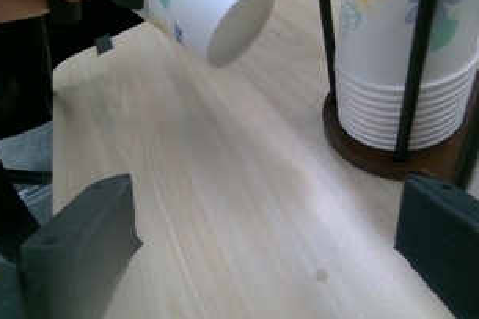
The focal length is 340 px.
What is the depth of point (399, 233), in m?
0.096
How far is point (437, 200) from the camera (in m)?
0.080
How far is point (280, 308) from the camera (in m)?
0.172
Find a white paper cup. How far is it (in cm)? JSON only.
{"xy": [211, 14], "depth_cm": 16.6}
